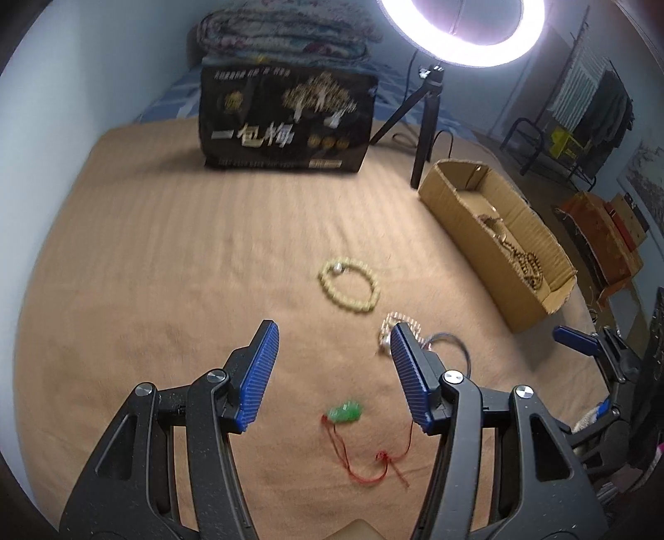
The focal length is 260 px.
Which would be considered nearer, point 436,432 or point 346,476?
point 436,432

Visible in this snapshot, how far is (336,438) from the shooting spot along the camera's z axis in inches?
6.86

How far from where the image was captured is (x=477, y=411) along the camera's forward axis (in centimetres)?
5.6

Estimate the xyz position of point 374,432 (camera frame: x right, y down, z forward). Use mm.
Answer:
(36, 145, 181)

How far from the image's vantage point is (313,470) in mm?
155

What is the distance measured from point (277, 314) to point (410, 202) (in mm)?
251

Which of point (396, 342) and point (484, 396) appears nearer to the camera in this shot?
point (484, 396)

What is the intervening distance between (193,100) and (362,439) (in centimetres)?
76.2

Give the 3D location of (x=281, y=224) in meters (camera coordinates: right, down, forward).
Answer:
(-0.059, -0.043, 0.288)

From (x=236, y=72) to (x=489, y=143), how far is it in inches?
82.79

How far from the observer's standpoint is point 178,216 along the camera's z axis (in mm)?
265

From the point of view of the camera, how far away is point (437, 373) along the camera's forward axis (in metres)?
0.08

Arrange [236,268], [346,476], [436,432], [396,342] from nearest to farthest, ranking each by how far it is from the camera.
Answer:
[436,432]
[396,342]
[346,476]
[236,268]

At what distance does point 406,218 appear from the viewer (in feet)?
1.10

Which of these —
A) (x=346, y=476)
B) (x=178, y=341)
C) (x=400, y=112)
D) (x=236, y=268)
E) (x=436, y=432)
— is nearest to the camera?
(x=436, y=432)

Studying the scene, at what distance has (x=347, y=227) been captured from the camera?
1.004 ft

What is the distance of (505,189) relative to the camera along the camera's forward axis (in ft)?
1.21

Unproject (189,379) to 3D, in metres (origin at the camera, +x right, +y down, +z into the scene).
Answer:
(-0.121, 0.099, 0.176)

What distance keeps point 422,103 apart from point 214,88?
80.7 cm

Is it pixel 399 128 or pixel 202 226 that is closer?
pixel 202 226

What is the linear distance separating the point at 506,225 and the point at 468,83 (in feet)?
5.73

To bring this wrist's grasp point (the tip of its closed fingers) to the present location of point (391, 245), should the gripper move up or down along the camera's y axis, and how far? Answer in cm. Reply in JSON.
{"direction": "up", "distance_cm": 5.5}

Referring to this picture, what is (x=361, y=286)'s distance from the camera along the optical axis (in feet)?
0.86

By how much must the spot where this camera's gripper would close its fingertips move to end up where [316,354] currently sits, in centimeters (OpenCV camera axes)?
(-1.4, 4.6, 8.3)

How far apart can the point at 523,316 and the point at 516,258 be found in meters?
0.13

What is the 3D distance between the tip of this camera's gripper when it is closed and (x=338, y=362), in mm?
98

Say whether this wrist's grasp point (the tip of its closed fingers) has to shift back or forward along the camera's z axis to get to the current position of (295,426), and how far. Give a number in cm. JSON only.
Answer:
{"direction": "forward", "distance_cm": 4.4}
